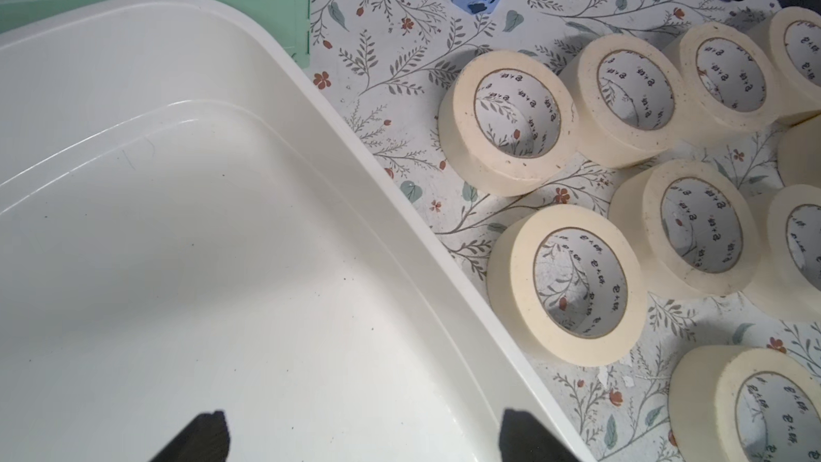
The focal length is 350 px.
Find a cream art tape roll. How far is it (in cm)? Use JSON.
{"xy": [506, 108], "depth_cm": 33.9}
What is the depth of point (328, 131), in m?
0.209
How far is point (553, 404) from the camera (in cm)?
18.8
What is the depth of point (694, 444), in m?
0.275
